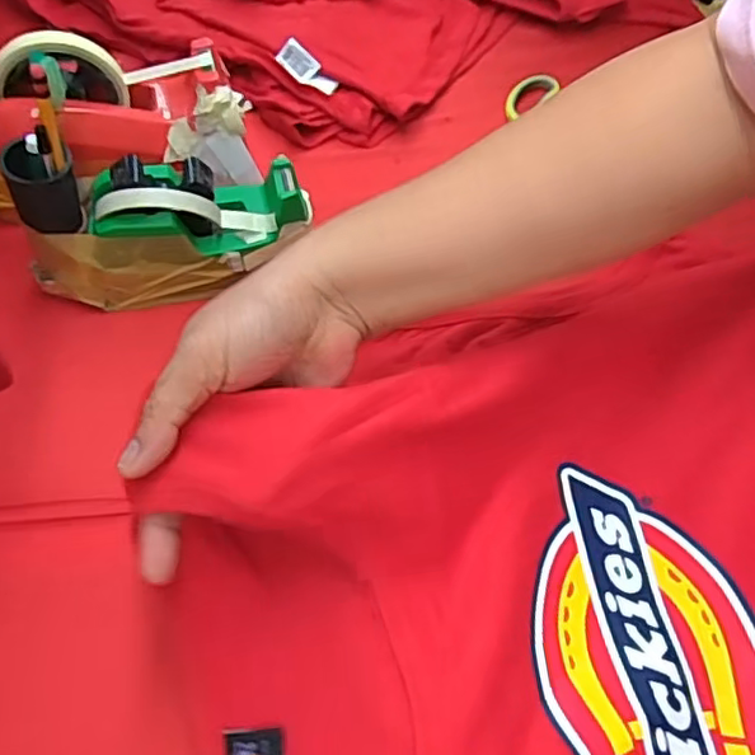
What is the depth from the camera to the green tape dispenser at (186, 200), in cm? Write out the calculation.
Edges: (88, 206), (311, 206)
Real span across the line of sight ≈ 15.3 cm
Span in pixels = 311 − 88 = 223 px
Focal length ≈ 720 px
Distance = focal length × real span / span in pixels = 720 × 15.3 / 223 = 49.4 cm
